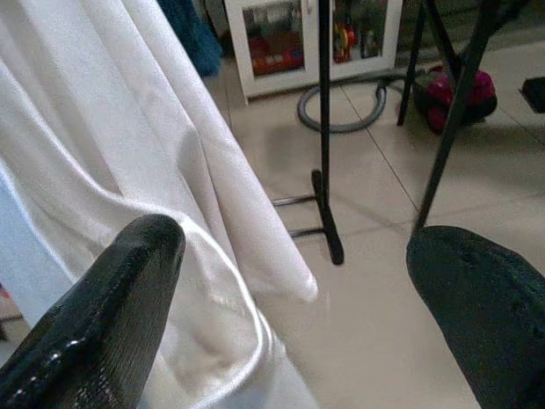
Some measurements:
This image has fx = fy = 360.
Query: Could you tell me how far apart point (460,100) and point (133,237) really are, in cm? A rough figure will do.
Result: 78 centimetres
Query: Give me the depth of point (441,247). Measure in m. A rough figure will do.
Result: 0.09 metres
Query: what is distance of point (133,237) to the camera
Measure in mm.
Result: 83 millimetres
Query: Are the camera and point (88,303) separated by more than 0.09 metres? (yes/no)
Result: No
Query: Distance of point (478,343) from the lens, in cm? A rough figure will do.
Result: 7 centimetres
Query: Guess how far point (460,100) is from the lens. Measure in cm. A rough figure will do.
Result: 71 centimetres
